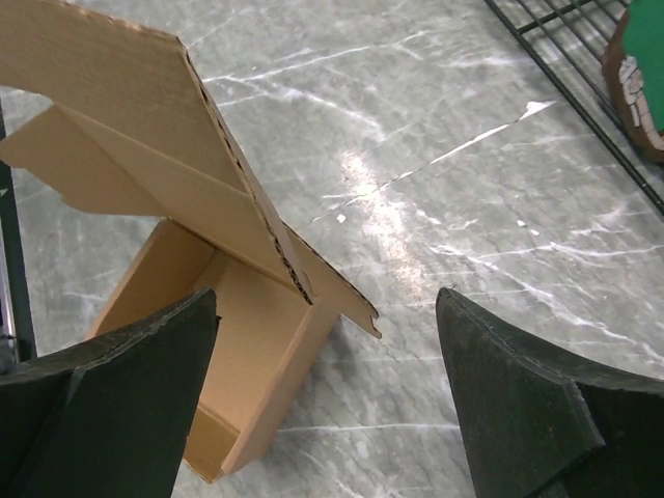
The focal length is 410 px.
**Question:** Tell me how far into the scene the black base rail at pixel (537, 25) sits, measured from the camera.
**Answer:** ~30.3cm

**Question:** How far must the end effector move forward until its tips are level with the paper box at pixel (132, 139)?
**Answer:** ~3.7cm

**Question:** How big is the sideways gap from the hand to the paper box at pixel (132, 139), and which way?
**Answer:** left: 6.7cm

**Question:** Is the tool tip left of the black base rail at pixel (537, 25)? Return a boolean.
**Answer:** true

